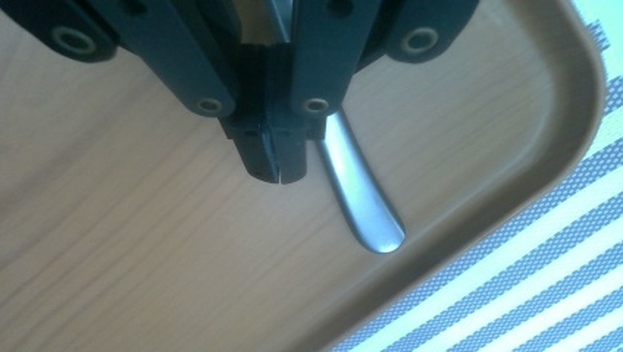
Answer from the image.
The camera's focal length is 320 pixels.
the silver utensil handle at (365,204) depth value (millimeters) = 109
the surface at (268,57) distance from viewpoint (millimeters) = 73
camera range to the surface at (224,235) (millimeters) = 128
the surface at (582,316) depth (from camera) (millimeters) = 148
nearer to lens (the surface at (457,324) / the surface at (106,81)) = surface at (106,81)
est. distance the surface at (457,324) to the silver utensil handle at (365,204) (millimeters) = 89
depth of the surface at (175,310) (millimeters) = 140
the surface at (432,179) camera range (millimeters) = 121
